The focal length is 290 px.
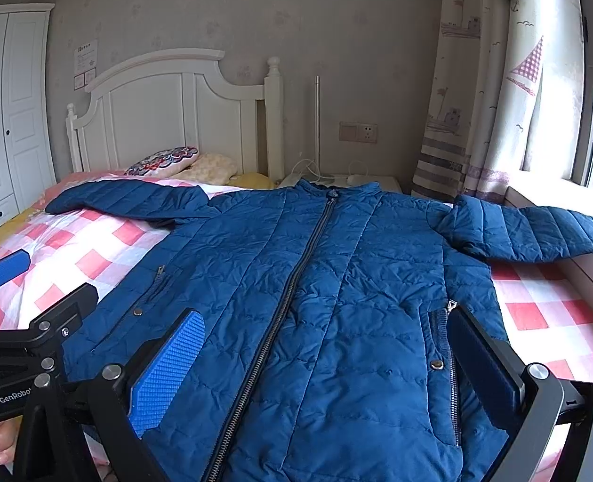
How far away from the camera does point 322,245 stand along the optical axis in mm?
441

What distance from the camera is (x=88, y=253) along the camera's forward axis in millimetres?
434

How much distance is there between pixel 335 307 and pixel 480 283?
0.196 metres

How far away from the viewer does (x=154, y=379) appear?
0.076m

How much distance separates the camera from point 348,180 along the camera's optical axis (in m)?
1.165

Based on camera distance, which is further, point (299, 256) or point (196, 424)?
point (299, 256)

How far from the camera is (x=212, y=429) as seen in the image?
19.0 centimetres

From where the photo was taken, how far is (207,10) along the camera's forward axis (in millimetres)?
1053

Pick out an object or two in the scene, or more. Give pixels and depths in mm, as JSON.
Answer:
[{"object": "bed", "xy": [560, 318], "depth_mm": 263}, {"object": "headboard", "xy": [174, 107], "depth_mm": 1279}]

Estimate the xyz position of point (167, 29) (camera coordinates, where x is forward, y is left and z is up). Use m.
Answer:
(1.121, 0.722, 1.096)

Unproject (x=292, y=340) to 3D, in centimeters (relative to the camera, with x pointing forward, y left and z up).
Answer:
(26.8, 0.5, -9.5)

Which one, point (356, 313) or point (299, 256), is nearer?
point (356, 313)

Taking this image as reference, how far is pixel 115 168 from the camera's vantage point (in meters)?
1.508

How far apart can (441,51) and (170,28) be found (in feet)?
4.341

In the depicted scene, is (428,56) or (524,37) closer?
(524,37)

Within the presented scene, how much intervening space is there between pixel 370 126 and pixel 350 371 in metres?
1.200

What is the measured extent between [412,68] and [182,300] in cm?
126.5

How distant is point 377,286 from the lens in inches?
13.38
